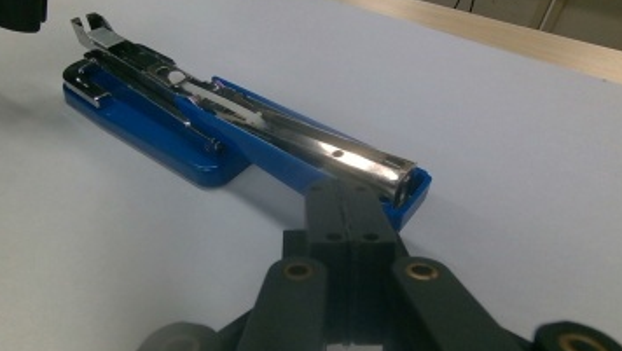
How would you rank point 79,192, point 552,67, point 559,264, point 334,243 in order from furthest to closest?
point 552,67 → point 79,192 → point 559,264 → point 334,243

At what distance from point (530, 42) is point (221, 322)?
0.330 meters

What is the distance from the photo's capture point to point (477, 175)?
0.180 m

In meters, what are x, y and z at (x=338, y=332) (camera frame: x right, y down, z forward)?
(0.005, 0.030, 0.072)

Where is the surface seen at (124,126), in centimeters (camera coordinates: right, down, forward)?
(-9.4, -2.5, 19.1)

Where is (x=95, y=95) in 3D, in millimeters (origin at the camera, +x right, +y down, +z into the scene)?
(-115, -43, 199)

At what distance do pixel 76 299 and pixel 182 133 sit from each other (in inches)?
3.27

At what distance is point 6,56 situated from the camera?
26.0 centimetres

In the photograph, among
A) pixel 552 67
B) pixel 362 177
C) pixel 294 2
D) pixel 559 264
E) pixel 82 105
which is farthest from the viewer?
pixel 294 2

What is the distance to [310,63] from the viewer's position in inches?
9.98

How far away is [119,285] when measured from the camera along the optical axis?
0.452 feet

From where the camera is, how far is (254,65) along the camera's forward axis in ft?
0.824

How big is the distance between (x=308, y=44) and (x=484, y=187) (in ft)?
0.525

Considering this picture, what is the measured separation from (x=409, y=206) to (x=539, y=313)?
0.061 meters

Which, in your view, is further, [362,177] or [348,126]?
[348,126]

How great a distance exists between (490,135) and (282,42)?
0.155m

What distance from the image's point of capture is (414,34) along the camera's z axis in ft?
0.927

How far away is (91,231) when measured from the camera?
0.509 ft

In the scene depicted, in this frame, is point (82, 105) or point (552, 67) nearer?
point (82, 105)

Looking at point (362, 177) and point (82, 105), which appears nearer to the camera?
point (362, 177)

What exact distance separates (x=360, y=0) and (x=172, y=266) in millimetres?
337

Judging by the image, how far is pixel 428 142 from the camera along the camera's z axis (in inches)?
7.76

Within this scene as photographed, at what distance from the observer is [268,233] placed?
0.510 ft
